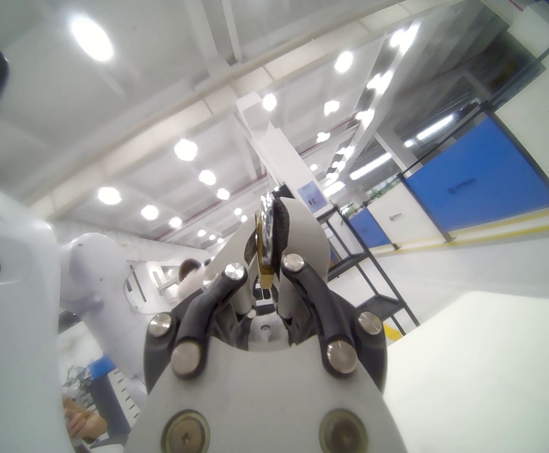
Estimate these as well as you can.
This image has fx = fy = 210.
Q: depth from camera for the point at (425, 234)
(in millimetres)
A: In this image, the depth of the point at (425, 234) is roughly 3051 millimetres.
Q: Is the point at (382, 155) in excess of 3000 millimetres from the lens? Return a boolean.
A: true
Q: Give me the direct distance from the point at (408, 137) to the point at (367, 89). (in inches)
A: The vector from the point at (408, 137) to the point at (367, 89) has a length of 84.1 inches.
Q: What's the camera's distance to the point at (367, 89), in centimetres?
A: The camera is separated from the point at (367, 89) by 486.6 centimetres.
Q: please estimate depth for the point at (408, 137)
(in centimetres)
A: Measured from the camera, the point at (408, 137) is 594.3 centimetres away.
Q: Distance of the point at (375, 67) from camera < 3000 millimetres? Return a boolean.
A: false
